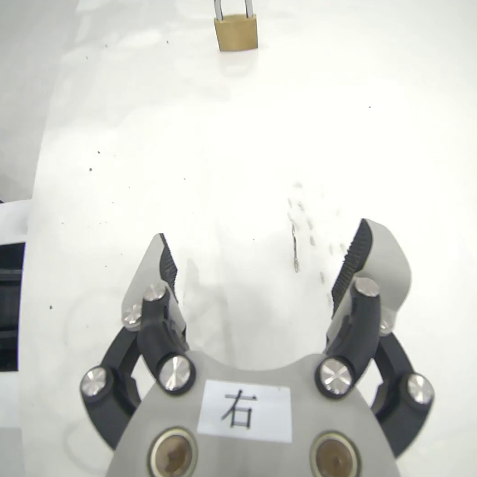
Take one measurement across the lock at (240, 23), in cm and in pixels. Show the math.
Real size ≈ 4.4 cm
Opposite edges: (214, 25), (256, 23)
Apparent size = √((256 - 214)² + (25 - 23)²) = 42 px
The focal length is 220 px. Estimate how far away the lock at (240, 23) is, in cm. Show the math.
Distance = focal length · real size / apparent size = 220 · 4.4 / 42 = 23.0 cm
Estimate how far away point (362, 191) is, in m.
0.182
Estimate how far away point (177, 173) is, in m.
0.204
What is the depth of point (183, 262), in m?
0.180
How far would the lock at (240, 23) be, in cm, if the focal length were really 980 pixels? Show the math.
Distance = focal length · real size / apparent size = 980 · 4.4 / 42 = 102.7 cm
